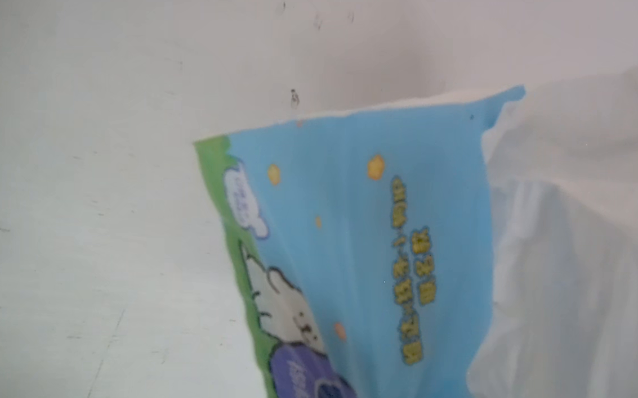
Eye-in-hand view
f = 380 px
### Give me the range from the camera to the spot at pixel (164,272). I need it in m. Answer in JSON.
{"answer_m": 0.168}

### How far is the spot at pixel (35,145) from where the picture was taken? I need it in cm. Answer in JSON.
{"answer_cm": 16.0}

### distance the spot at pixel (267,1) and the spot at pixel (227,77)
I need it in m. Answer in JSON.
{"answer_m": 0.041}

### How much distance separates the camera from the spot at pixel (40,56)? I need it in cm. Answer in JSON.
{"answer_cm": 16.4}

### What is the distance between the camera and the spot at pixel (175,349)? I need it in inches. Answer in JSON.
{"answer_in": 6.5}

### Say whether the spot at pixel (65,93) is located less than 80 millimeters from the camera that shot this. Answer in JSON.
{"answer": false}

